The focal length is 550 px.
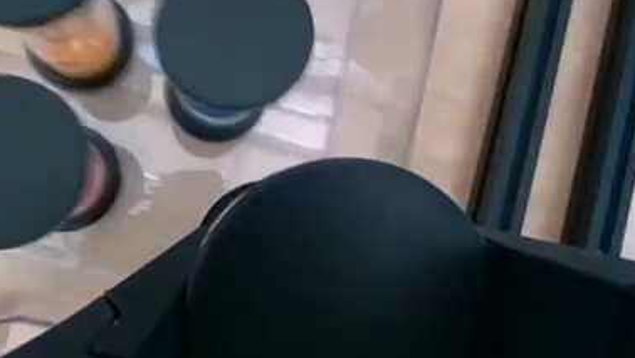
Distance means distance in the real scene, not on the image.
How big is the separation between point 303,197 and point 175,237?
180mm

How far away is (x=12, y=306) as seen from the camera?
23.1 centimetres

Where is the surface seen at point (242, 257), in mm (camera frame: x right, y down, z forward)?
(-11, 11, 78)

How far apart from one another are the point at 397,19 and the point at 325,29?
39mm

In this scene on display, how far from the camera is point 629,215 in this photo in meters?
0.30

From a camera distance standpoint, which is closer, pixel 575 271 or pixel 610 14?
pixel 575 271

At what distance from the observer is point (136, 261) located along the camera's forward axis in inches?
9.57

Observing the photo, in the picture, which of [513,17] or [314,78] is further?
[513,17]

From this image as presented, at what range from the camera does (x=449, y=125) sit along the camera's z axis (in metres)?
0.28

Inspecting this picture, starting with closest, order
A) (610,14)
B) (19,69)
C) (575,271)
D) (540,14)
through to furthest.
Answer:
(575,271)
(19,69)
(540,14)
(610,14)

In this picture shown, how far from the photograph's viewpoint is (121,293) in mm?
74

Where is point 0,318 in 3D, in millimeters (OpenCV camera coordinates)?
(-137, 60, 229)

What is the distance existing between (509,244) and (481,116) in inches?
8.34

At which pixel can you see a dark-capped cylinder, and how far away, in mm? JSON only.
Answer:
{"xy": [336, 303], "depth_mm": 79}

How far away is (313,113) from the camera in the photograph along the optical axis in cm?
26.6

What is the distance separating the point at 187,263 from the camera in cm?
8.5

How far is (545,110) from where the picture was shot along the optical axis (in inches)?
10.79

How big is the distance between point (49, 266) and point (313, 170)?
0.646 feet
